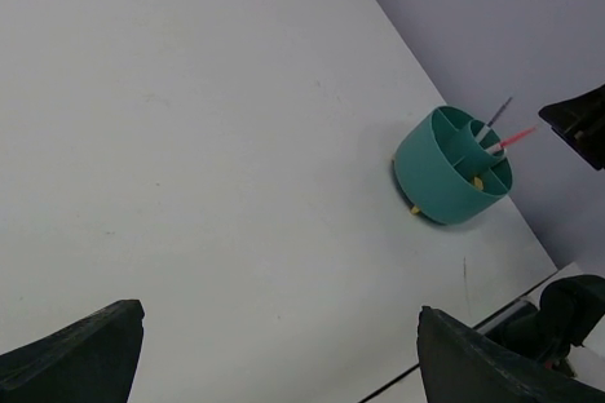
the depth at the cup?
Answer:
The cup sits about 0.654 m away.
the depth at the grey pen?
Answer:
The grey pen sits about 0.868 m away.
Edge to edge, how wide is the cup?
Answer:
It measures about 0.150 m.
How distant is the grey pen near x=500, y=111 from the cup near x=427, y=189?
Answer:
~0.325 m
